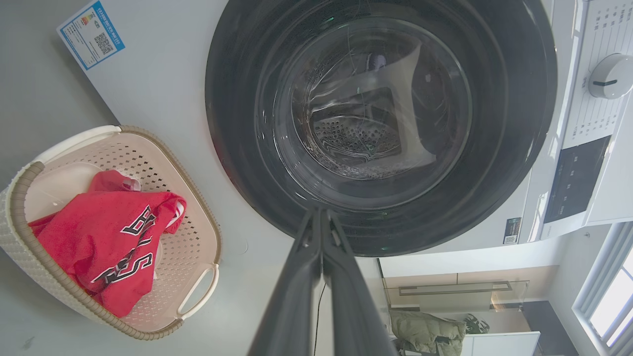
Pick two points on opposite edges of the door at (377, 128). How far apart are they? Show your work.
True size ≈ 41.2 cm
Endpoints: (209, 128), (548, 128)
Size in pixels = 548 − 209 = 339 px
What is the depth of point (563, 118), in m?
0.29
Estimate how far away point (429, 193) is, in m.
0.37
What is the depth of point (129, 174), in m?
0.36
